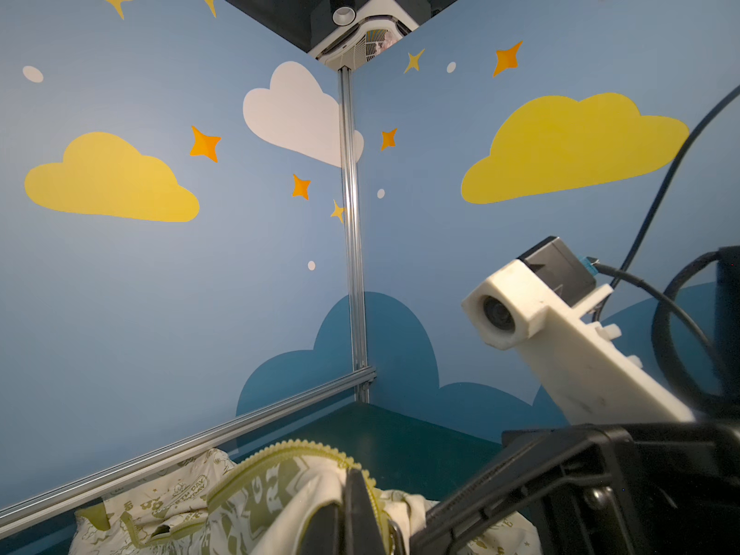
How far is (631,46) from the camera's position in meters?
0.62

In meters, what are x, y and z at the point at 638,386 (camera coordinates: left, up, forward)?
(-0.105, -0.040, 0.130)

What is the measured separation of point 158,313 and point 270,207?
337 mm

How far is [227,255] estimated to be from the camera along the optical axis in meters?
0.66

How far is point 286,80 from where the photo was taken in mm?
807

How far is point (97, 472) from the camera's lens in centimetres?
44.0

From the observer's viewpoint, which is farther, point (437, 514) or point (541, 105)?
point (541, 105)

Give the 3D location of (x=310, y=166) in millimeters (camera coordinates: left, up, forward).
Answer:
(166, 275, 855)

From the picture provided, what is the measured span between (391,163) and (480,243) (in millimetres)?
328

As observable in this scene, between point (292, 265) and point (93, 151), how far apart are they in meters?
0.43

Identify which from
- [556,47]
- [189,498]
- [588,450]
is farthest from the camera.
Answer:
[556,47]

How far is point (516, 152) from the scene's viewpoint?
722mm

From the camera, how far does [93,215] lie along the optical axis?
0.48m

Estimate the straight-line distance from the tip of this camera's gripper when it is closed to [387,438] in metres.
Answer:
0.68

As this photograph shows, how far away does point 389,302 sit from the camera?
0.91m

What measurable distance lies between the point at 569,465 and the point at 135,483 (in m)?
0.64

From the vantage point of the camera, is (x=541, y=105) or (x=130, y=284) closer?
(x=130, y=284)

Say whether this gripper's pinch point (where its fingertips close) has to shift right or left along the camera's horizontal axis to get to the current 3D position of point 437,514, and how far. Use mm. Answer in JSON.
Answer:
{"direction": "right", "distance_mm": 37}

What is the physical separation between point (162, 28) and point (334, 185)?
478 mm

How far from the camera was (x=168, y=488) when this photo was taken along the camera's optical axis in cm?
45.9

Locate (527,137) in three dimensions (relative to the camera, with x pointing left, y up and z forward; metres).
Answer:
(-0.322, 0.266, 0.711)

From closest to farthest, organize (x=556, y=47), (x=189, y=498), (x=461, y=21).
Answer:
(x=189, y=498)
(x=556, y=47)
(x=461, y=21)

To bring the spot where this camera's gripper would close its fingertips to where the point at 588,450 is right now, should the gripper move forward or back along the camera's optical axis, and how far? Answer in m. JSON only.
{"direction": "forward", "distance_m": 0.030}

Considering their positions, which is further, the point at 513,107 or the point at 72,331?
the point at 513,107

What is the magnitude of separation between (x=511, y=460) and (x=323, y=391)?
71.9 centimetres

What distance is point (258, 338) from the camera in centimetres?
70.5

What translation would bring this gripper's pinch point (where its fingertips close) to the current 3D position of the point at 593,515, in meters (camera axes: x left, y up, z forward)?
(-0.089, -0.019, 0.023)
